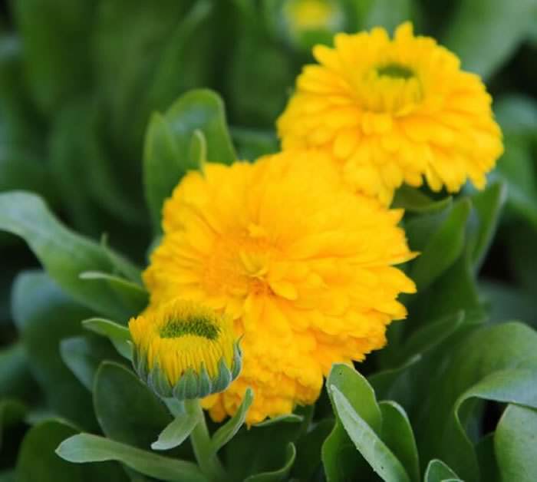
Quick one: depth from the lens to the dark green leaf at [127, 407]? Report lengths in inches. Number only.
14.8

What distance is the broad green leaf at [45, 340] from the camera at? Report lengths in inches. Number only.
16.7

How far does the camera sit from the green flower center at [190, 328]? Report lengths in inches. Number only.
12.4

